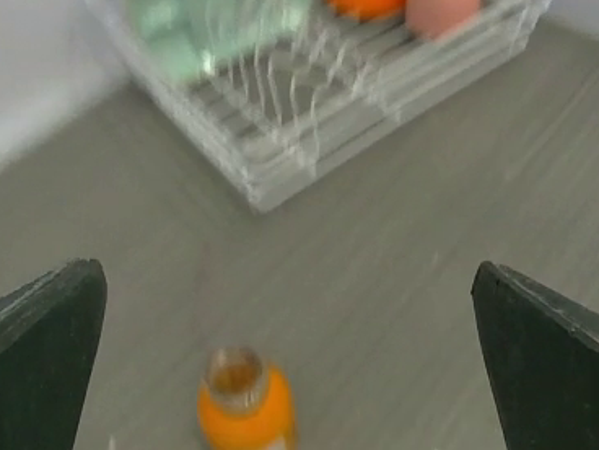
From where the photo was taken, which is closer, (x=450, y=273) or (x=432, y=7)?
(x=450, y=273)

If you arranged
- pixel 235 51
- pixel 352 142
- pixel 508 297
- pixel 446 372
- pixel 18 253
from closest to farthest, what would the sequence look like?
1. pixel 508 297
2. pixel 446 372
3. pixel 18 253
4. pixel 352 142
5. pixel 235 51

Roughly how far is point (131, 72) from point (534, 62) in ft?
1.513

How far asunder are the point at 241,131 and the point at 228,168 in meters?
0.060

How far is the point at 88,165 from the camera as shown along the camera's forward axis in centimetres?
65.6

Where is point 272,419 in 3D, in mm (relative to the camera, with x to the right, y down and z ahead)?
(-17, 123, 412)

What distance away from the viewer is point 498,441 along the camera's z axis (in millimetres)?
470

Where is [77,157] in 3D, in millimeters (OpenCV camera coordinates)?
(-232, -71, 664)

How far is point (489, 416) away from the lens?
0.481 m

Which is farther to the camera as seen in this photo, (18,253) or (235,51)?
(235,51)

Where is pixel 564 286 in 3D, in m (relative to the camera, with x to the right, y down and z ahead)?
(0.224, 0.051, 0.542)

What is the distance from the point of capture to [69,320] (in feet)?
0.408

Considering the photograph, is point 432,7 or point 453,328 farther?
point 432,7

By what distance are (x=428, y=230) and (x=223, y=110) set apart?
0.253 metres

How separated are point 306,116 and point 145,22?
189mm

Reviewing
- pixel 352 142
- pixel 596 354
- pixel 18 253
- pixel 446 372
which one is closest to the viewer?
pixel 596 354

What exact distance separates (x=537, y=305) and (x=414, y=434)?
15.51 inches

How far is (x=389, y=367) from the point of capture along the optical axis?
1.671 ft

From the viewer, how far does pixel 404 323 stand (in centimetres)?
53.0

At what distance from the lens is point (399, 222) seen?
58.9cm

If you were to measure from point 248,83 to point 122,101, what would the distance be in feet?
0.466

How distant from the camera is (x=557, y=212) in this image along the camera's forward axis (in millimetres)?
587

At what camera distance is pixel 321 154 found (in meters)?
0.641
